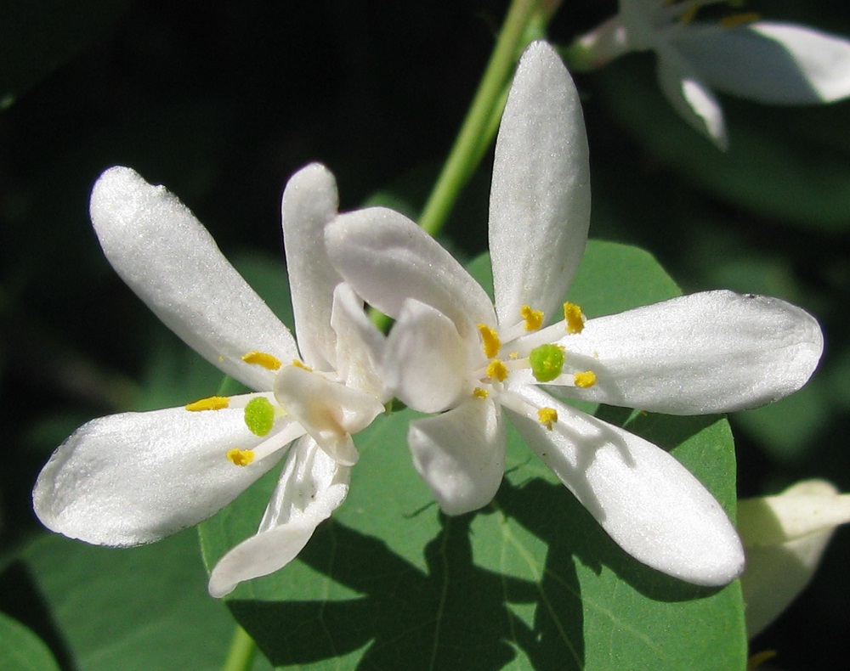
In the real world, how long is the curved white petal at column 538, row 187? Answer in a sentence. The length of the curved white petal at column 538, row 187 is about 12 millimetres.
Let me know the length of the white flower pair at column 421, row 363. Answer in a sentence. At full length, the white flower pair at column 421, row 363 measures close to 33 millimetres.
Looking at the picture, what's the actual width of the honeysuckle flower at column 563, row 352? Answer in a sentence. The width across the honeysuckle flower at column 563, row 352 works out to 21 millimetres.
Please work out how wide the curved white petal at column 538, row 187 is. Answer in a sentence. From the image, the width of the curved white petal at column 538, row 187 is estimated at 4 millimetres.
